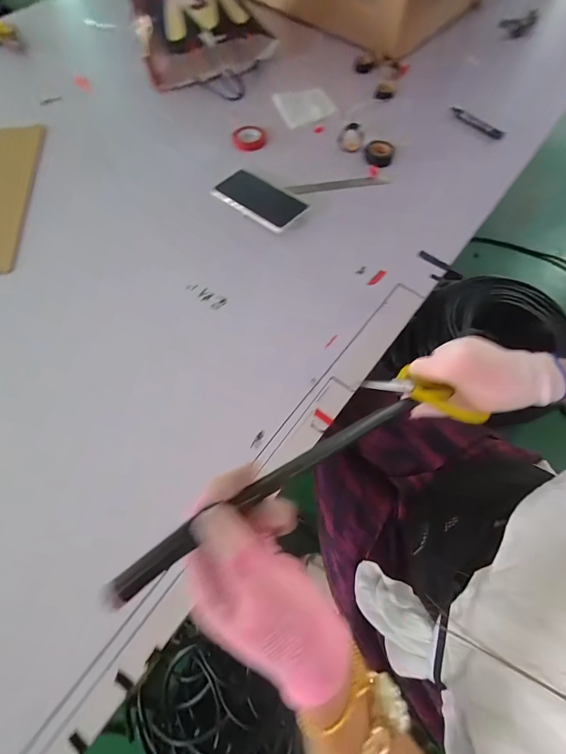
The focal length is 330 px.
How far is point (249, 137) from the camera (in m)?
0.628
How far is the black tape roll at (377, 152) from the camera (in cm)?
60.2
